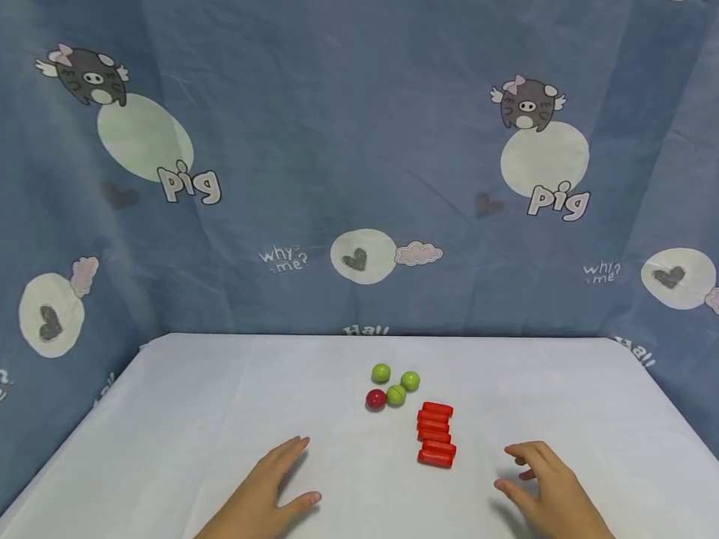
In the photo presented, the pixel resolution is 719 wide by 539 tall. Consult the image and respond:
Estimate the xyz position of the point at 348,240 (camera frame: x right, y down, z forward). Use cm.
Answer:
(-1.8, -5.7, 65.5)

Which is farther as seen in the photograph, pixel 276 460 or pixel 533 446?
pixel 276 460

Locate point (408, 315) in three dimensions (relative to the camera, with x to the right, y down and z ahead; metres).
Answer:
(0.107, 0.110, 0.779)

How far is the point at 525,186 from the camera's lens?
0.581m

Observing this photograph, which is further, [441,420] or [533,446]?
[441,420]

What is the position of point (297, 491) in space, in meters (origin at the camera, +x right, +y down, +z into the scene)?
(-0.082, 0.332, 0.507)

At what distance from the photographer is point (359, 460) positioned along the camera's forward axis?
544 mm

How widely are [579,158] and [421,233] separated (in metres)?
0.293

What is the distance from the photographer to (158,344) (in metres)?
0.793

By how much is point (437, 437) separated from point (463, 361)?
0.198 metres

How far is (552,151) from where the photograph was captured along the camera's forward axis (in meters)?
0.525

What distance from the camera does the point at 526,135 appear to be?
525 millimetres

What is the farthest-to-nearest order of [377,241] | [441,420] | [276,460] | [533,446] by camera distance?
[377,241] > [441,420] > [276,460] > [533,446]

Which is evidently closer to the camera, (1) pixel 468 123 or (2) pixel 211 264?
(1) pixel 468 123

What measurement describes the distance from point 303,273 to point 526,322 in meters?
0.491

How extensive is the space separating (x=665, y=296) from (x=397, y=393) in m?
0.544

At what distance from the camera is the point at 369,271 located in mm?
706

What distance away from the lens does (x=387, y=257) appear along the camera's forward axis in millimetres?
691

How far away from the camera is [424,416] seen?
1.923 feet

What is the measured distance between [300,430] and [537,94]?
0.664 metres

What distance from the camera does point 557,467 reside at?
41.5 centimetres

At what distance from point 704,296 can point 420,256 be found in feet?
1.663

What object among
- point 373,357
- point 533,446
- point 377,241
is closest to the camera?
point 533,446
